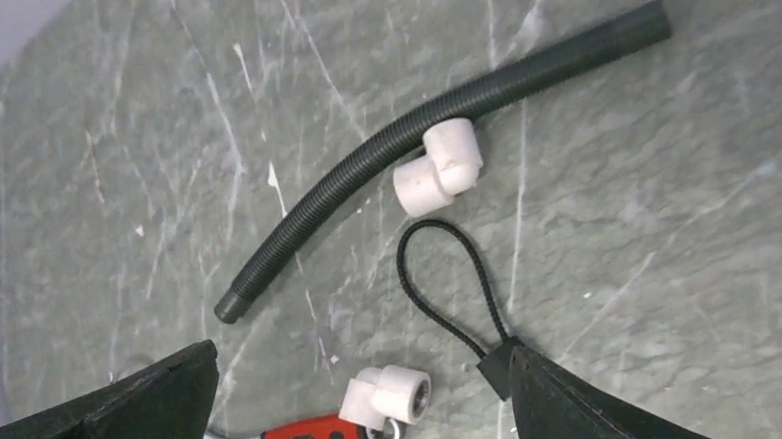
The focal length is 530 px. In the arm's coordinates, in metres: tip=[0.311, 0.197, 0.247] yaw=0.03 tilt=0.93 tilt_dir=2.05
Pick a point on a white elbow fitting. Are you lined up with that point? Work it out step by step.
White elbow fitting: pixel (387, 397)
Going straight down, the gripper lands at: (553, 302)
Offset right in the picture: about -0.104 m
Offset up in the picture: about -0.069 m
Picture right, in the arm's axes = (cos(yaw), sin(yaw)) = (cos(0.03), sin(0.03)) = (1.000, 0.030)
Picture up, in the arm's axes = (-sin(yaw), cos(yaw)) = (-0.030, 1.000)
Move = offset right * picture right + offset up * picture up = -0.104 * (1.000, 0.030) + (-0.069) * (-0.030, 1.000) = (-0.102, -0.072) m
Target = tip + move = (0.311, 0.197) + (-0.102, -0.072) = (0.209, 0.125) m
Length of the move = sqrt((-0.102)^2 + (-0.072)^2) = 0.125 m
Lined up (within 0.02 m)? 0.125 >= 0.02, so no
